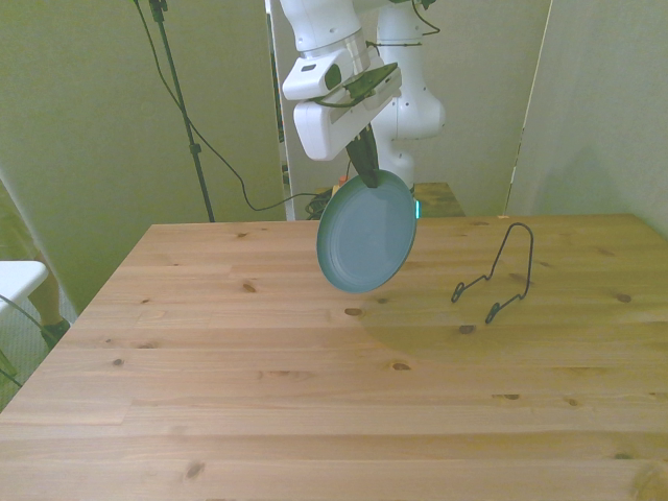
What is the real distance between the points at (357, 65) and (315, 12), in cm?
8.0
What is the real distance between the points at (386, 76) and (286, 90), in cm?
18.9
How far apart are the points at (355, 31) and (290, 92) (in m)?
0.11
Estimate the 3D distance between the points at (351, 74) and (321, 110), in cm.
7.4
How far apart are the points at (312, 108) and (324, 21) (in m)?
0.10
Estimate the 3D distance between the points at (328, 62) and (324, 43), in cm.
2.4
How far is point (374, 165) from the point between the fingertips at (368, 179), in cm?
2.4
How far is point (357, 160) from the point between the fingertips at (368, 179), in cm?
4.5
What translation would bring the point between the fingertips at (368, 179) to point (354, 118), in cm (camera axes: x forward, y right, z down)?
-8.3, -2.8, -7.0
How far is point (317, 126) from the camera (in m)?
0.51
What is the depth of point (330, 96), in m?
0.51
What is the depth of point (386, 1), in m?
0.54
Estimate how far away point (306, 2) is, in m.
0.47
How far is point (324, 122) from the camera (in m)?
0.52
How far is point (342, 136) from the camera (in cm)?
55.7
